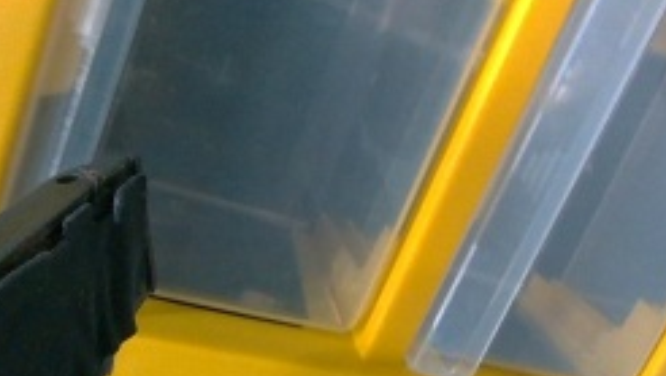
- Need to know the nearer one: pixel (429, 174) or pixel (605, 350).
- Pixel (429, 174).
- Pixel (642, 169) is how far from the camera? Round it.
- 15 cm.
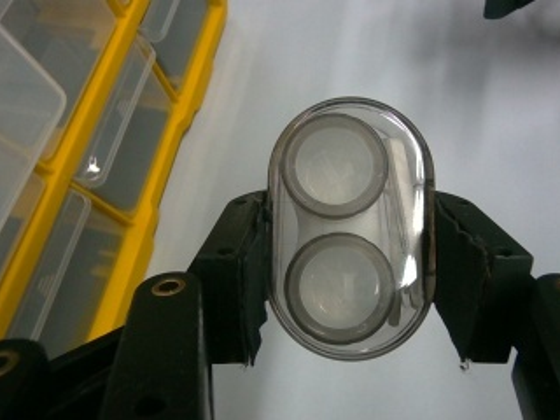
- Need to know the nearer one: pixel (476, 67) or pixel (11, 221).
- Pixel (11, 221).
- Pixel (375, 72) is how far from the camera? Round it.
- 38 cm.
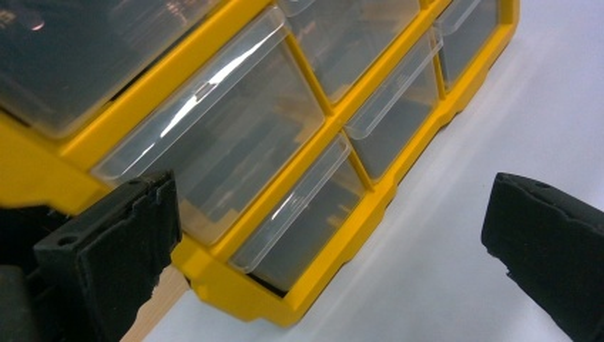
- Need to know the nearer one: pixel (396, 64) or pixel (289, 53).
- Pixel (289, 53).
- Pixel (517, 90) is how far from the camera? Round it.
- 30 cm.
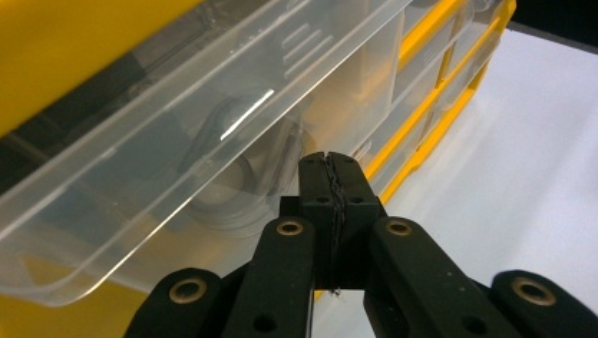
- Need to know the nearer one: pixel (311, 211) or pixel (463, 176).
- Pixel (311, 211).
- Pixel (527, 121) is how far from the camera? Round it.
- 39 cm.
